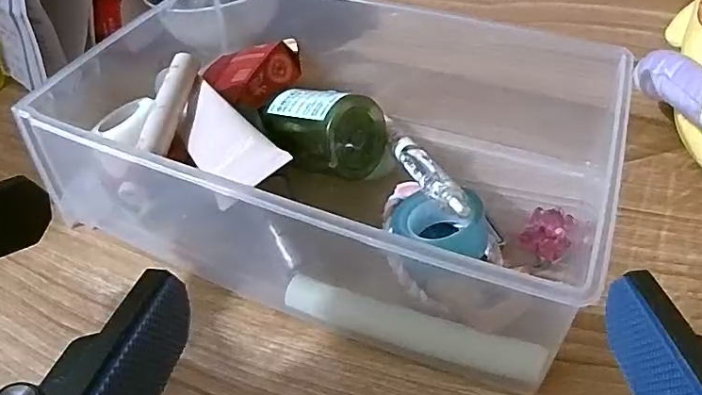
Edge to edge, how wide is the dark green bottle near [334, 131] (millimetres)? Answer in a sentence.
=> The dark green bottle near [334, 131] measures 39mm across.
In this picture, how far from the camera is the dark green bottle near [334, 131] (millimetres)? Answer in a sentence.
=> The dark green bottle near [334, 131] is at a depth of 264mm.
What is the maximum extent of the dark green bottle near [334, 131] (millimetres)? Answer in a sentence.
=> The longest visible dimension of the dark green bottle near [334, 131] is 63mm.
